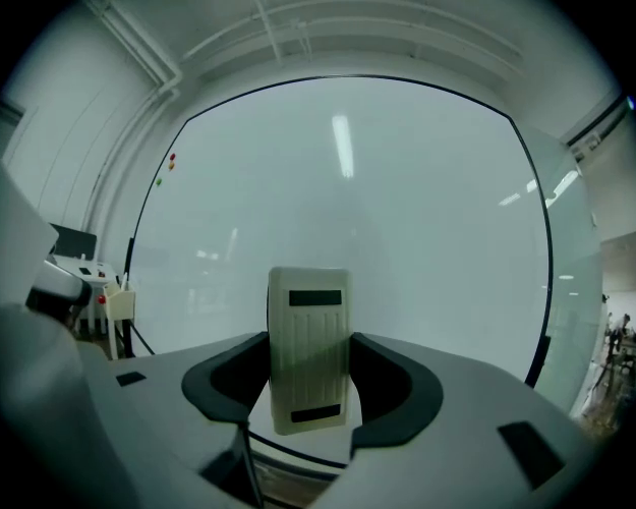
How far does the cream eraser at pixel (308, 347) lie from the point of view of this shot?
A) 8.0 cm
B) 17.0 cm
A)
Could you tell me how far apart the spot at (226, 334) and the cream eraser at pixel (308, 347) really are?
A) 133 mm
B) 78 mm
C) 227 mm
C)
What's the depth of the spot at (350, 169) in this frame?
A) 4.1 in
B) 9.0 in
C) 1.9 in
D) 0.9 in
B)
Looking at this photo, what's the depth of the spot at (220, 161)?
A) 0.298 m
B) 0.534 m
A)
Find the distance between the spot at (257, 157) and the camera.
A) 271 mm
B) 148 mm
A)
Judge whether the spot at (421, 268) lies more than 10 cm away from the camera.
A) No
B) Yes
B)
